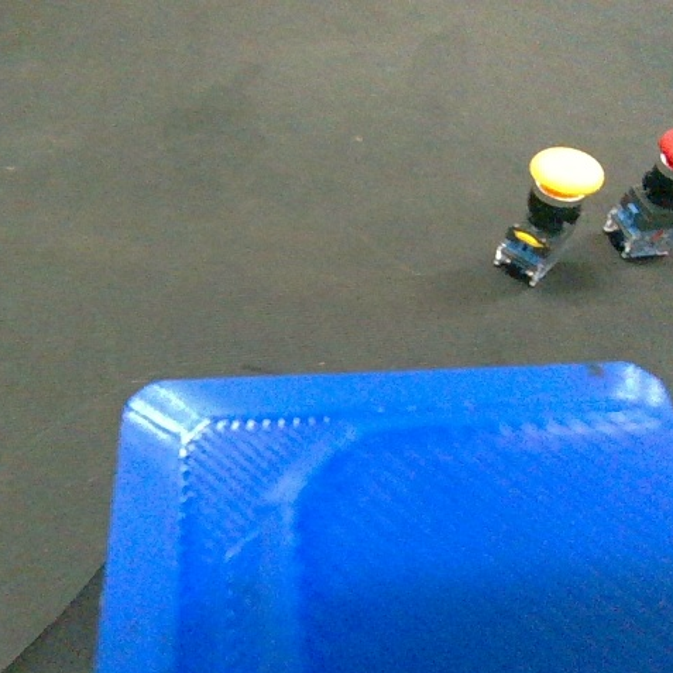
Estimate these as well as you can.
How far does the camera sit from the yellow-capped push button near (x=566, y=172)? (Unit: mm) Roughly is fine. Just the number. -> 318
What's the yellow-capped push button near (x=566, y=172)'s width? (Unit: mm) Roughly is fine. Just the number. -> 39
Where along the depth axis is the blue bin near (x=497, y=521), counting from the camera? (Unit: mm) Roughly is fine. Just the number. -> 62
